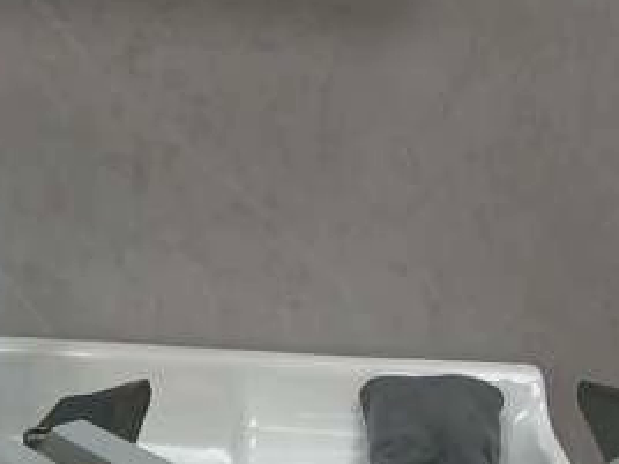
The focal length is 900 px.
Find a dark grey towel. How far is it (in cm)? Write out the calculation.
Pixel: (433, 425)
Opposite edges: (366, 427), (500, 427)
Span in the image = 500 - 366 = 134 px
Actual span ≈ 8.7 cm
Distance from the camera = focal length · actual span / span in the image = 900 · 8.7 / 134 = 58.4 cm
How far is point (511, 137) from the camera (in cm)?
65.0
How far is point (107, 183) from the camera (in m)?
0.65
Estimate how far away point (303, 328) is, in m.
0.67
